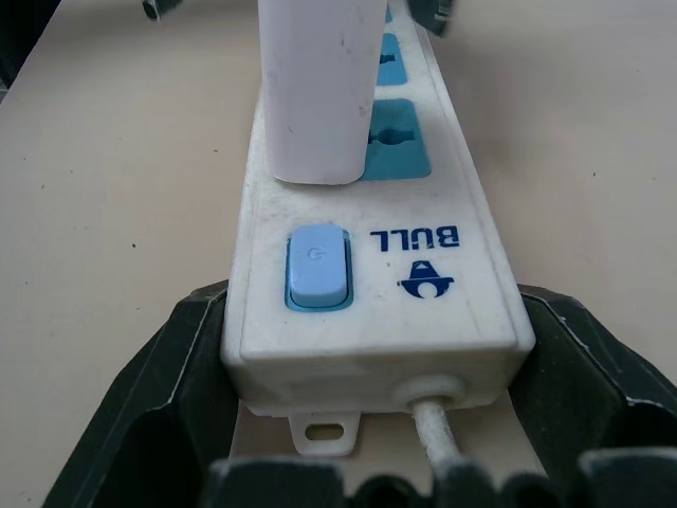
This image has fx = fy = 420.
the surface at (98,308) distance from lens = 12.9 centimeters
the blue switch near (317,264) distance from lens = 7.9 centimeters
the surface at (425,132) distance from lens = 10.8 centimeters
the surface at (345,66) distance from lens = 7.8 centimeters
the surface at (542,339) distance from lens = 7.4 centimeters
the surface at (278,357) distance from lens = 7.1 centimeters
